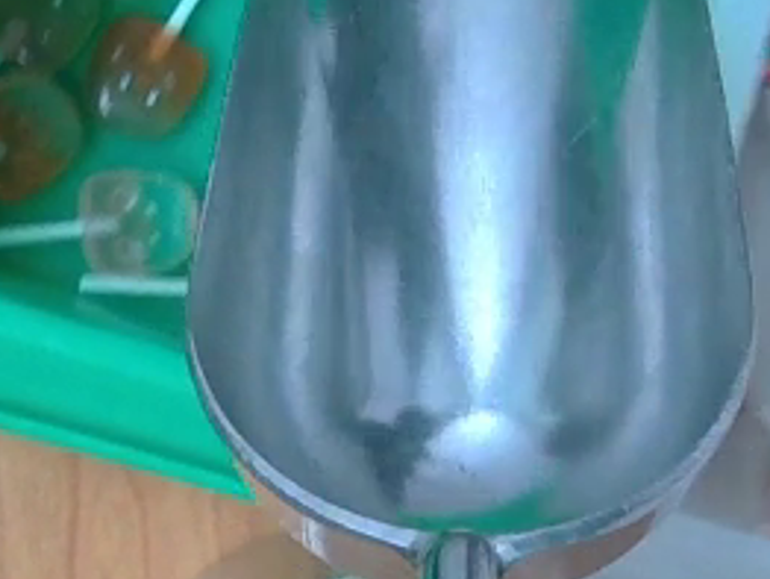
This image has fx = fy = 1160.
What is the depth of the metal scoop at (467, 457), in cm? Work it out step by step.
Physical size: about 4.5 cm
Endpoints: (260, 483), (727, 425)
Apparent size = sqrt((727 - 260)^2 + (483 - 425)^2) = 471 px
Depth = focal length * physical size / apparent size = 1160 * 4.5 / 471 = 11.1 cm
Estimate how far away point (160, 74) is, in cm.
21.9
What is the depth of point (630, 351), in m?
0.116
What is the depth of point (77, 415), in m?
0.183
